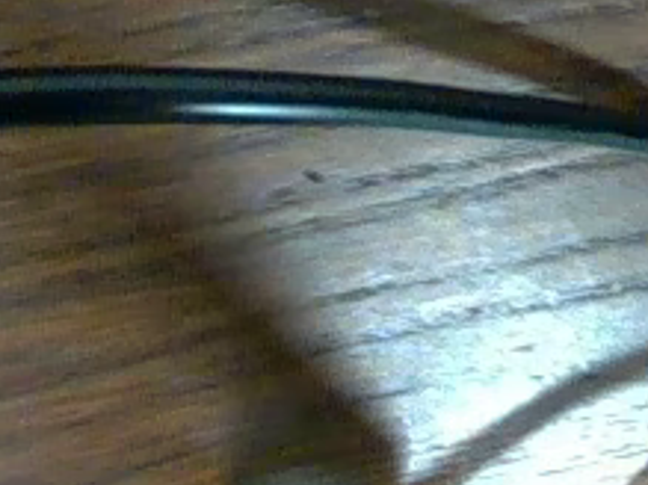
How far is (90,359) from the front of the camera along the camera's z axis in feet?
0.265

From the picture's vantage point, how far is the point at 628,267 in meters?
0.094

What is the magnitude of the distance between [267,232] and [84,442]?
0.025 meters

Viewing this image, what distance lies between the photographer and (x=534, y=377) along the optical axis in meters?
0.097

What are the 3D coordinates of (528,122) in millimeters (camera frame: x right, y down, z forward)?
(17, -10, 82)

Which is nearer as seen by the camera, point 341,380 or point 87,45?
point 87,45

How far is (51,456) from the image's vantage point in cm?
8.4

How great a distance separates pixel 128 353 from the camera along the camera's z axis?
0.082 m

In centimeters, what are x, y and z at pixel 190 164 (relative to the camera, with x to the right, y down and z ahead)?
(-1.0, -0.6, 7.6)

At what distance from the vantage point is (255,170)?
77 mm

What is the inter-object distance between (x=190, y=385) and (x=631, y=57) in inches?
1.90

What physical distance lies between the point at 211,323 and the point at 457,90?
0.029 metres

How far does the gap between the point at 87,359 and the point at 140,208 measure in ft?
0.047

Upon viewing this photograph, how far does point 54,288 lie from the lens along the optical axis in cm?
7.7

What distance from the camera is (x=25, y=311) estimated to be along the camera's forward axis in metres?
0.077

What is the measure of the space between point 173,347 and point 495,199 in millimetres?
31

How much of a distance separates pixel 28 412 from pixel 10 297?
0.011m

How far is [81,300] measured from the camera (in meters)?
0.078

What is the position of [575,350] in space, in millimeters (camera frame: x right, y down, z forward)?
(26, 11, 97)
